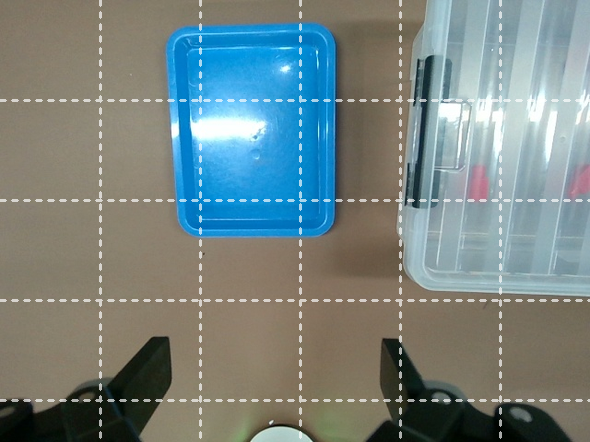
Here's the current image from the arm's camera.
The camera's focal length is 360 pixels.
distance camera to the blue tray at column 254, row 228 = 610 mm
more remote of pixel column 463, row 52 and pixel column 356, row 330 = pixel column 356, row 330
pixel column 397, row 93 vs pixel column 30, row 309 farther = pixel column 30, row 309
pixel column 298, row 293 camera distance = 655 mm
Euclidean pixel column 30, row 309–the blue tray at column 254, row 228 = 470 mm
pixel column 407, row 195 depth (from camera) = 456 mm
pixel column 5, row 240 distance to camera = 650 mm
